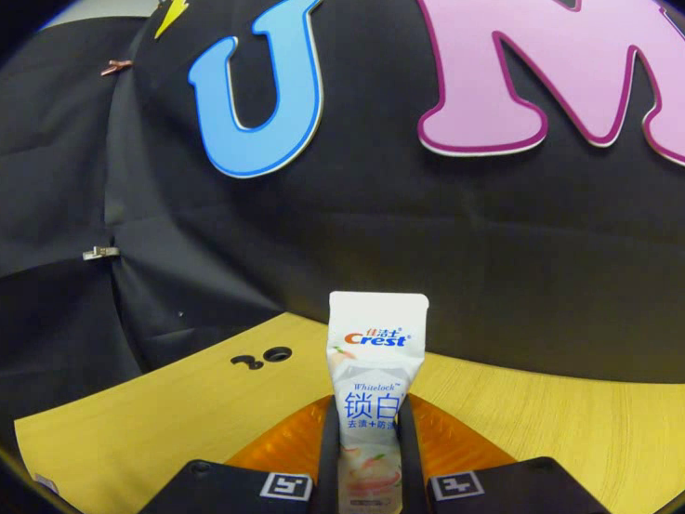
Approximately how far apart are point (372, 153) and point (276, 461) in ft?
1.046

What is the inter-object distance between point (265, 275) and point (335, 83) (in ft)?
1.342

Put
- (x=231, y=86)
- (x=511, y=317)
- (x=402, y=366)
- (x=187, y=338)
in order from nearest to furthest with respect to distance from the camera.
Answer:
(x=402, y=366) → (x=511, y=317) → (x=231, y=86) → (x=187, y=338)

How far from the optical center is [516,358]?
340 millimetres

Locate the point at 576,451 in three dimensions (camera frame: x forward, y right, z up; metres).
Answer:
(0.177, 0.248, -0.239)

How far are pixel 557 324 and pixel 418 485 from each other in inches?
12.60

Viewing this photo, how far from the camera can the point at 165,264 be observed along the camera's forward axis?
63.8cm

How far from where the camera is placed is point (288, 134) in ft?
1.155

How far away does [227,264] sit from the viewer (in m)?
0.609

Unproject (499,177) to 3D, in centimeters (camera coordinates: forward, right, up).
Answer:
(24.6, 14.7, 8.7)

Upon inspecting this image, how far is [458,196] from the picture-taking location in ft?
0.921

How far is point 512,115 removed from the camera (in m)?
0.205

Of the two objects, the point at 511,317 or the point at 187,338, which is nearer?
the point at 511,317

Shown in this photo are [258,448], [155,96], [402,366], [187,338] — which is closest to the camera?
[258,448]

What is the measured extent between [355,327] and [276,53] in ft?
1.294

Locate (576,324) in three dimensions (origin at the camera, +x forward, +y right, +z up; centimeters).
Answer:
(26.2, 27.3, -8.9)

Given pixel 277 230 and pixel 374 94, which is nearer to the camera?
pixel 374 94

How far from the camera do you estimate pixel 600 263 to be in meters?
0.217

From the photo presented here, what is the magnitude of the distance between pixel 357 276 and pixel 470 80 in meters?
0.327

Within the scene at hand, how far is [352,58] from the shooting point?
0.856ft

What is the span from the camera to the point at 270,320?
607mm

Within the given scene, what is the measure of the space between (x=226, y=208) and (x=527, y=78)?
502mm
